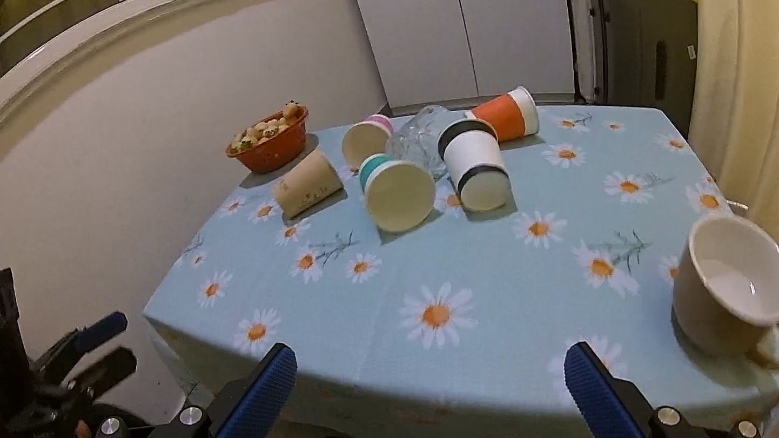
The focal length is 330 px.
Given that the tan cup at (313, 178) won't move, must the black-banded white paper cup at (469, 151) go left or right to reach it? left
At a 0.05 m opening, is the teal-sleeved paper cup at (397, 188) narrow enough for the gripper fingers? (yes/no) No
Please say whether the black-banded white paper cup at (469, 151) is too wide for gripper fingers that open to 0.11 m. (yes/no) No
